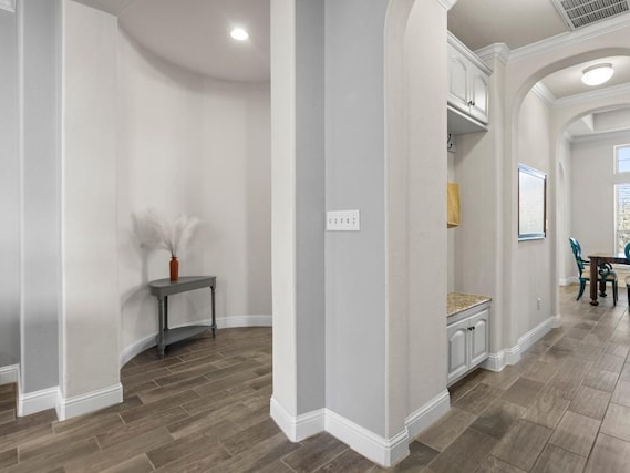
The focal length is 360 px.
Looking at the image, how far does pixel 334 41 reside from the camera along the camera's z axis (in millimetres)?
2031

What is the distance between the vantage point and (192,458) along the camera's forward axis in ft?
6.04

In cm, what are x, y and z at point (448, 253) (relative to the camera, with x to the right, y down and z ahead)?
(126, 16, 335)

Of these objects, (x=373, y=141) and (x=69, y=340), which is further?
(x=69, y=340)

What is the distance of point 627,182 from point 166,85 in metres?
8.53

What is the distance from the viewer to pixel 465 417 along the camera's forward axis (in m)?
2.26

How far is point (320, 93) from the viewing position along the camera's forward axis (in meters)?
2.07

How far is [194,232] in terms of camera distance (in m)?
4.01

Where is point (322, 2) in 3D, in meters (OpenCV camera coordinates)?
(0.04, -1.36, 2.07)

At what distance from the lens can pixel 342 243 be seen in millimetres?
2008

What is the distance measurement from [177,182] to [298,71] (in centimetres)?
235

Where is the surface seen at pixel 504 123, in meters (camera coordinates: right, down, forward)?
(1.72, -1.02, 3.24)

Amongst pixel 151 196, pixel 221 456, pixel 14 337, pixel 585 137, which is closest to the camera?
pixel 221 456

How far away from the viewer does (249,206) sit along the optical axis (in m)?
4.38

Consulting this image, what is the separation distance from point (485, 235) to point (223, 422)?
2583mm

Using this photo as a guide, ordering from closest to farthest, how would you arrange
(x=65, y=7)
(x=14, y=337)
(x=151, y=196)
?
(x=65, y=7) → (x=14, y=337) → (x=151, y=196)

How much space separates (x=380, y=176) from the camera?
1821 mm

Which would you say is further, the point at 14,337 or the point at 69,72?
the point at 14,337

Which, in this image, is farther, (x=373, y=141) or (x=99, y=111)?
(x=99, y=111)

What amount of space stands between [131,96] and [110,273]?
1.85m

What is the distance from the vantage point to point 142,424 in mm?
2141

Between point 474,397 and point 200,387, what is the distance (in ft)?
6.54

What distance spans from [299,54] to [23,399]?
8.86 ft
